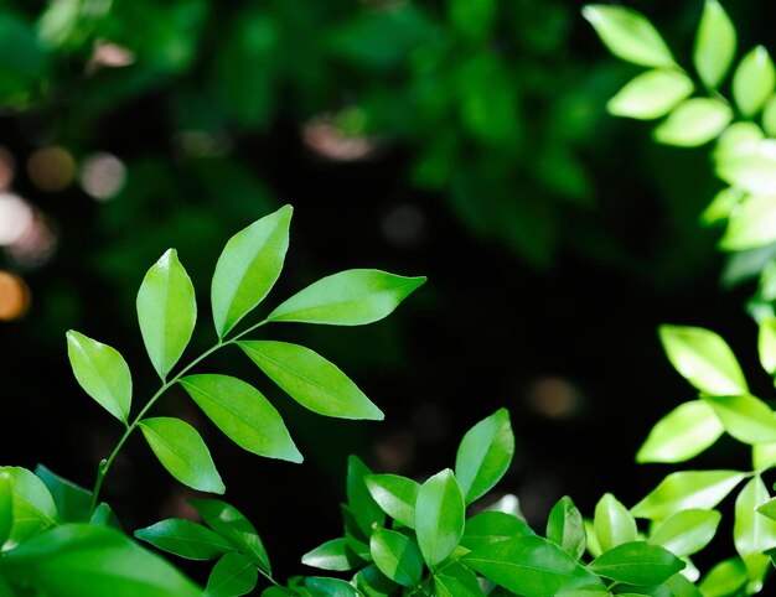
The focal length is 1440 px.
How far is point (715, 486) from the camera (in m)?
0.445
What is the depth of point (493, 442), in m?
0.421
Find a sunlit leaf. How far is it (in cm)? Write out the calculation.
Location: (166, 311)
Endpoints: (164, 378), (170, 249)
Apparent span = sqrt((170 - 164)^2 + (378 - 249)^2) = 129 px
Actual span ≈ 3.6 cm
Depth = focal length * actual span / apparent span = 1440 * 3.6 / 129 = 40.2 cm
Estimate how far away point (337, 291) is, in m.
0.400
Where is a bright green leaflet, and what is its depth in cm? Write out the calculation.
Location: (347, 299)
Endpoints: (269, 313), (424, 281)
Apparent span = sqrt((424 - 269)^2 + (313 - 281)^2) = 158 px
Actual span ≈ 4.4 cm
Depth = focal length * actual span / apparent span = 1440 * 4.4 / 158 = 40.1 cm
